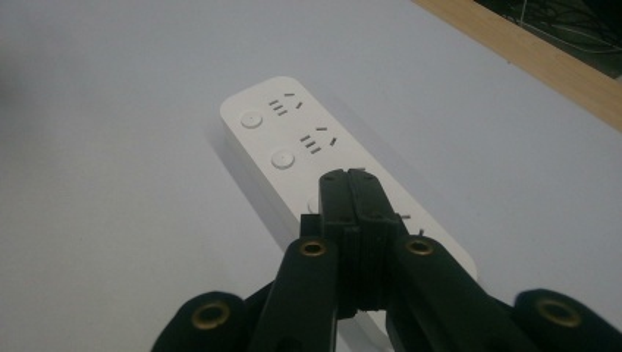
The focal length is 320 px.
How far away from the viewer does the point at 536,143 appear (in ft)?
0.86

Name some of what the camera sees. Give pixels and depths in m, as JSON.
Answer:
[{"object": "power strip", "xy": [294, 138], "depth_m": 0.222}]

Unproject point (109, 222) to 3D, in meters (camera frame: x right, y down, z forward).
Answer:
(-0.140, 0.032, 0.220)

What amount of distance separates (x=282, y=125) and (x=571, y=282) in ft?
0.71

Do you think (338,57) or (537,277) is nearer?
(537,277)

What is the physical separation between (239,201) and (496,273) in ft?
0.59

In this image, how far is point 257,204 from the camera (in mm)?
230

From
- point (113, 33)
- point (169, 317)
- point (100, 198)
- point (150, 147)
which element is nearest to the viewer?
point (169, 317)

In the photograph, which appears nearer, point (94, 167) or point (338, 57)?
point (94, 167)

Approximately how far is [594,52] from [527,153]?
5.791 feet

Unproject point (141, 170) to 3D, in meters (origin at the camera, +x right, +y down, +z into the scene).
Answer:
(-0.130, -0.004, 0.244)

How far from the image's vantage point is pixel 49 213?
22.3cm

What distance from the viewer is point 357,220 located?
7.9 centimetres

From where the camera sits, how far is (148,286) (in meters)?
0.20

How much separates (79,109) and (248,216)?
0.19 m

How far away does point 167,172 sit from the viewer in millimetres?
244

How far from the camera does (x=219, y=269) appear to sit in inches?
8.02

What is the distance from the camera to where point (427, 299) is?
0.06m
